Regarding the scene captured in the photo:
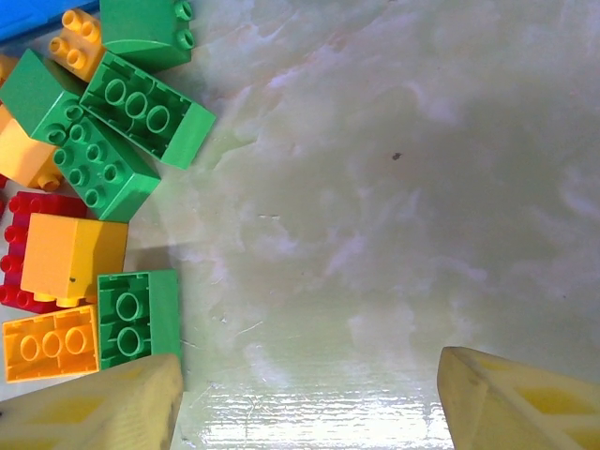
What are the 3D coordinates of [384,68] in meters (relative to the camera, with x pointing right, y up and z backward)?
(0.036, 0.069, -0.160)

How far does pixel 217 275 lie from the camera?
17.9cm

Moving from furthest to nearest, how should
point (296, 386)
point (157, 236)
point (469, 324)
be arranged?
1. point (157, 236)
2. point (296, 386)
3. point (469, 324)

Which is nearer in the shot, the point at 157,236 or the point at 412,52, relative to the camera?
the point at 412,52

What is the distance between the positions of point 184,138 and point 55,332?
117mm

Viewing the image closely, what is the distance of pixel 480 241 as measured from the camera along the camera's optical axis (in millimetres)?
143

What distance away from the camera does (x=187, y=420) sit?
7.02 inches

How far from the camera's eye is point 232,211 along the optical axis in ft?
0.59

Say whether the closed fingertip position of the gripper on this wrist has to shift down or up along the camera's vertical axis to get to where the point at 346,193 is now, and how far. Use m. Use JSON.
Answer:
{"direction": "up", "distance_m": 0.051}

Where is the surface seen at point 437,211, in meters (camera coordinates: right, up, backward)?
(0.055, 0.006, -0.149)

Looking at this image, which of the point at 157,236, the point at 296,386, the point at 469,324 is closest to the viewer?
the point at 469,324

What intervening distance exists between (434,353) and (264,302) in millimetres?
76

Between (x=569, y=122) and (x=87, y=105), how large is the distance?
0.22m

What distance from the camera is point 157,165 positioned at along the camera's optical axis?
0.638 feet

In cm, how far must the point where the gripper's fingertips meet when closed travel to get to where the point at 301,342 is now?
7.2

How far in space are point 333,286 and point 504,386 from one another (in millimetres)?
96

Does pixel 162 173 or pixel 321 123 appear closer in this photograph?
pixel 321 123

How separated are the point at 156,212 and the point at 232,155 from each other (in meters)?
0.05

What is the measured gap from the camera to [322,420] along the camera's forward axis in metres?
0.16

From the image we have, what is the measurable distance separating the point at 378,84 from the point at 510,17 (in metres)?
0.06

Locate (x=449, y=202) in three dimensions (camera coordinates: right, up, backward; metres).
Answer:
(0.060, 0.009, -0.148)

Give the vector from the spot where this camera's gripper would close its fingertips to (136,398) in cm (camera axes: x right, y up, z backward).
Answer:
(-3.5, 0.2, 2.1)

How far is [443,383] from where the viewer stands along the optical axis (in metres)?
0.09

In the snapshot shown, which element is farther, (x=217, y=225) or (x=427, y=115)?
(x=217, y=225)

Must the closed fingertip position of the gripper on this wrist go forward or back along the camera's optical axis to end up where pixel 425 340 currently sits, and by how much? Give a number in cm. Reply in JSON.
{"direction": "forward", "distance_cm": 5.4}

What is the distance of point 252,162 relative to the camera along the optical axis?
17.7 cm

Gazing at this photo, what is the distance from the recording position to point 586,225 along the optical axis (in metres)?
0.13
